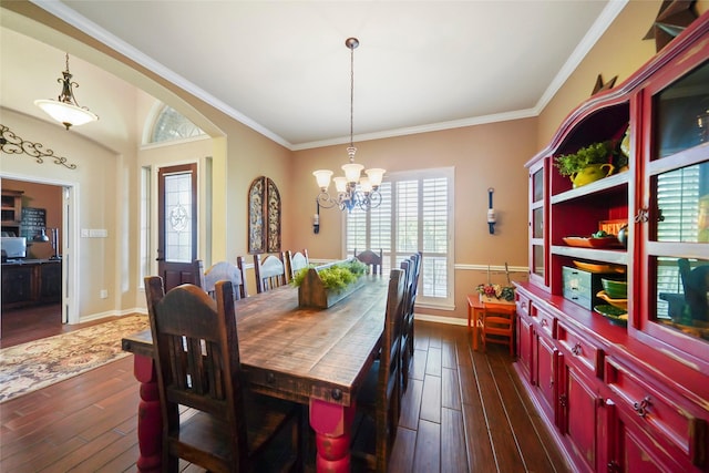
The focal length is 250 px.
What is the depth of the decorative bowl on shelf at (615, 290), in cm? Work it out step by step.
Edge pixels: (602, 288), (627, 288)
True size ≈ 13.9 cm
Apparent size = 627 - 602 = 25 px
Distance = focal length * true size / apparent size = 250 * 13.9 / 25 = 139.0 cm
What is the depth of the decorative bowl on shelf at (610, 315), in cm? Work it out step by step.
Edge pixels: (593, 307), (627, 320)
True size ≈ 19.1 cm
Apparent size = sqrt((627 - 593)^2 + (320 - 307)^2) = 36 px
Distance = focal length * true size / apparent size = 250 * 19.1 / 36 = 132.6 cm
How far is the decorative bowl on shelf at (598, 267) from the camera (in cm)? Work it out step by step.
Edge pixels: (573, 265), (625, 271)
True size ≈ 31.6 cm
Apparent size = sqrt((625 - 573)^2 + (271 - 265)^2) = 52 px
Distance = focal length * true size / apparent size = 250 * 31.6 / 52 = 151.9 cm
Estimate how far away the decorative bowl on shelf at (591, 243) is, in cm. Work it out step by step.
Edge pixels: (564, 242), (619, 242)
True size ≈ 32.9 cm
Apparent size = 619 - 564 = 55 px
Distance = focal length * true size / apparent size = 250 * 32.9 / 55 = 149.5 cm
